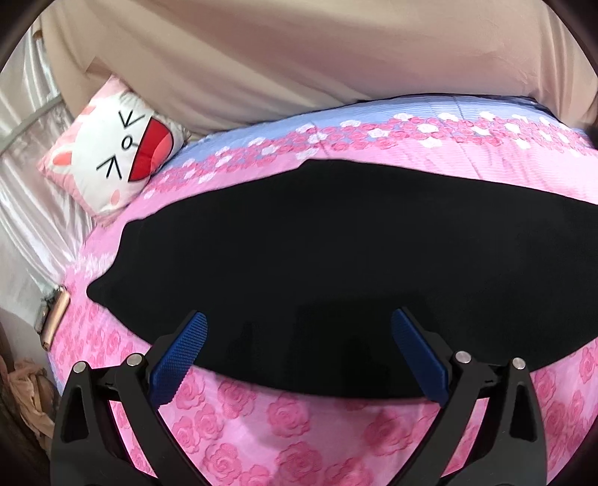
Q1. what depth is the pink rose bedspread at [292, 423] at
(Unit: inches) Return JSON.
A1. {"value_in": 4.7}

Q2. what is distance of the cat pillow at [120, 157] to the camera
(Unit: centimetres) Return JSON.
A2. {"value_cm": 42.3}

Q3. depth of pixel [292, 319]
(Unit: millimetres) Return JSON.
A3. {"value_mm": 160}

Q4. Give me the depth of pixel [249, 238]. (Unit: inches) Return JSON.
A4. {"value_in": 8.8}

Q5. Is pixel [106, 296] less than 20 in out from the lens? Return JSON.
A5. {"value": true}

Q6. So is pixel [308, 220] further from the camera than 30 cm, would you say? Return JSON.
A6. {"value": false}

